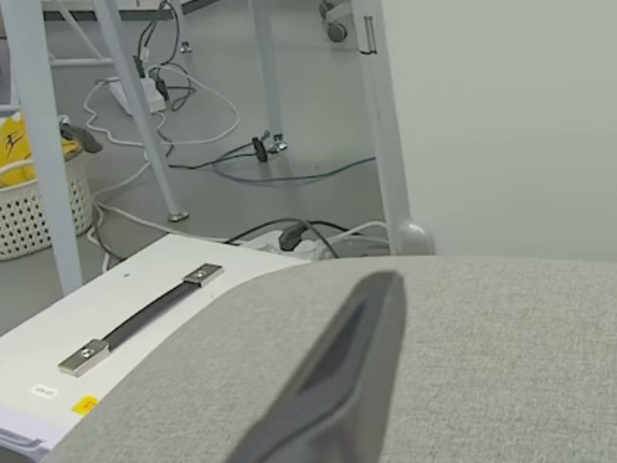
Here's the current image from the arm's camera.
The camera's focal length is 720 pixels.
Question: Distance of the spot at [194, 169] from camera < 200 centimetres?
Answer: yes

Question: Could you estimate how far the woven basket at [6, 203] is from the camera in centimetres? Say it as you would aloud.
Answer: one hundred thirty-nine centimetres

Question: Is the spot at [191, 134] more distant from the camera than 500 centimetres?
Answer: no

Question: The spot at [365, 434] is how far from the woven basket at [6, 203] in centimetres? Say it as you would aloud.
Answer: one hundred forty centimetres

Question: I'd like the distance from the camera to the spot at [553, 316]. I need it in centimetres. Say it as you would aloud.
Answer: thirty-seven centimetres

